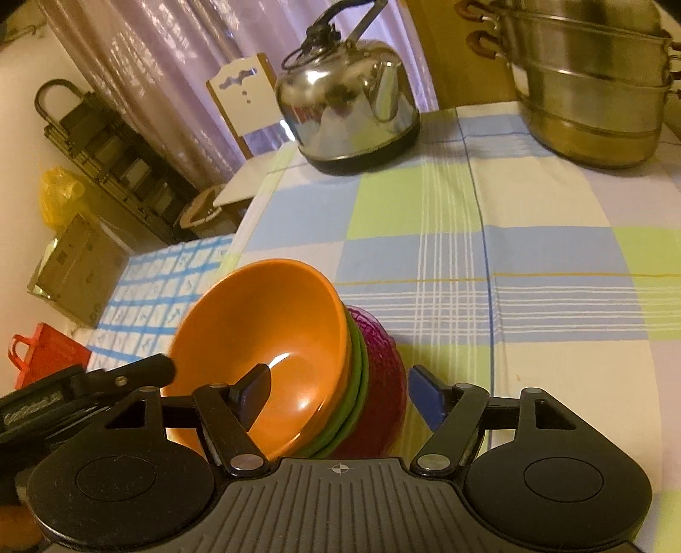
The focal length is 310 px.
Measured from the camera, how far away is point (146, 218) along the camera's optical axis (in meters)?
1.746

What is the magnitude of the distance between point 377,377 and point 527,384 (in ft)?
0.438

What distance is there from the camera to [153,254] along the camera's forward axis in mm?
1274

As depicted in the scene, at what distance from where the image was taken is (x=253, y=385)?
109 mm

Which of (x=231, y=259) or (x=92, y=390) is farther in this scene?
(x=231, y=259)

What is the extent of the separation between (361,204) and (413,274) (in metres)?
0.152

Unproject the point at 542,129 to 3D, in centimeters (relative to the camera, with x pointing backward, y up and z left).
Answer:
(-34.0, 23.2, -29.4)

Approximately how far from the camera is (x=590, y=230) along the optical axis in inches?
10.81

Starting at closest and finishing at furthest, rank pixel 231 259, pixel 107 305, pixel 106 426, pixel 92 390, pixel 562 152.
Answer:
pixel 106 426
pixel 92 390
pixel 562 152
pixel 231 259
pixel 107 305

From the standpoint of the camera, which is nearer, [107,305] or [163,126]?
[107,305]

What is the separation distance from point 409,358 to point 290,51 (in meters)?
1.462

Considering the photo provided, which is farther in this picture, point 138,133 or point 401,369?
point 138,133

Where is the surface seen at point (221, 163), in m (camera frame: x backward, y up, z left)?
(-1.771, 0.803, 0.714)

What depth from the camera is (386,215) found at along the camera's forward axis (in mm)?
414

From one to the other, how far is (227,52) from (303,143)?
1200 millimetres

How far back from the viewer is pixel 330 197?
0.482 m

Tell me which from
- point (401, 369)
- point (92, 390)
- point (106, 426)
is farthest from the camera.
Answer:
point (401, 369)

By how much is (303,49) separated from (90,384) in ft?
1.809

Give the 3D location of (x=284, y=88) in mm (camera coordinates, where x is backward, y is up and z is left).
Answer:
(-426, 324, 82)

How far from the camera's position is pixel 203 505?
4.2 cm

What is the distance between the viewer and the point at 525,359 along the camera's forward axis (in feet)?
0.795

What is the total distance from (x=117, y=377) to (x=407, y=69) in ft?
4.544

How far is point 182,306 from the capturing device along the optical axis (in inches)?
36.96
